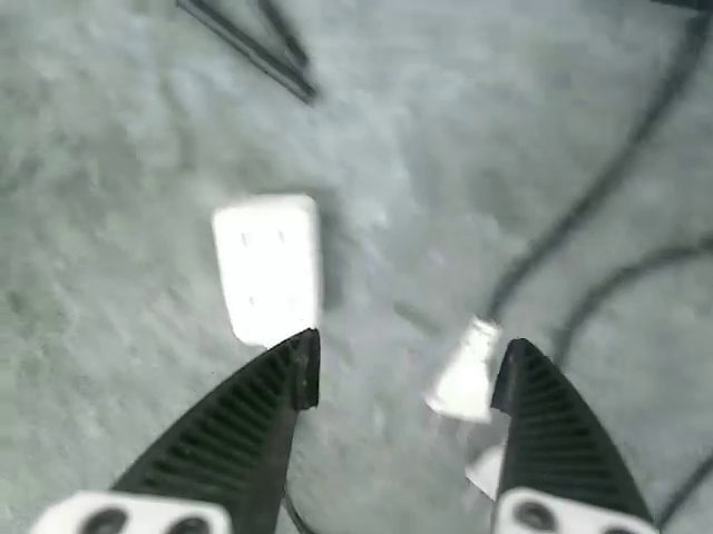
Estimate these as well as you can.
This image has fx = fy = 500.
Query: Give me the direct distance from the white plug at (462, 373) to the spot at (684, 246). [inches] Round it. Answer in JSON.
Result: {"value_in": 4}
Query: 6 inches: is the white plug at (462, 373) farther than that from the camera? Answer in JSON.
Result: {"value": true}
Query: i need the depth for the spot at (684, 246)
[inches] Round it. Answer in JSON.
Result: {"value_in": 7}
Query: Next: depth of the spot at (165, 347) minus depth of the spot at (550, 151). [inches] Round it. Answer in JSON.
Result: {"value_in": 1}
